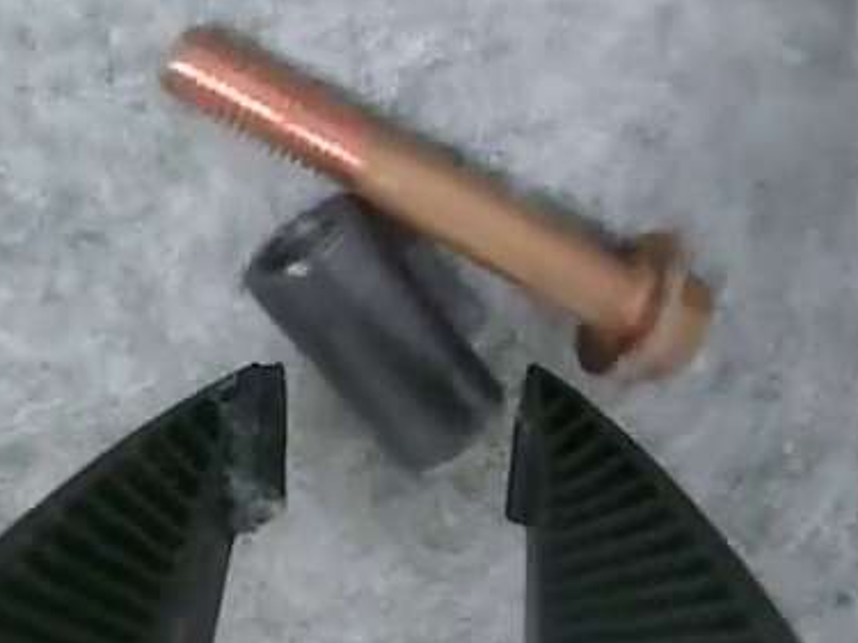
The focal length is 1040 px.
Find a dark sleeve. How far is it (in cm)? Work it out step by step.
Location: (376, 332)
Endpoints: (288, 223), (474, 437)
Size in pixels = √((474 - 288)² + (437 - 223)²) = 284 px
Real size ≈ 3.7 cm
Distance = focal length × real size / size in pixels = 1040 × 3.7 / 284 = 13.5 cm
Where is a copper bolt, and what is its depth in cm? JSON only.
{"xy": [435, 195], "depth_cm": 13.2}
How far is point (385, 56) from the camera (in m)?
0.132
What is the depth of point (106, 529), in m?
0.099
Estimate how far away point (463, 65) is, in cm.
13.3
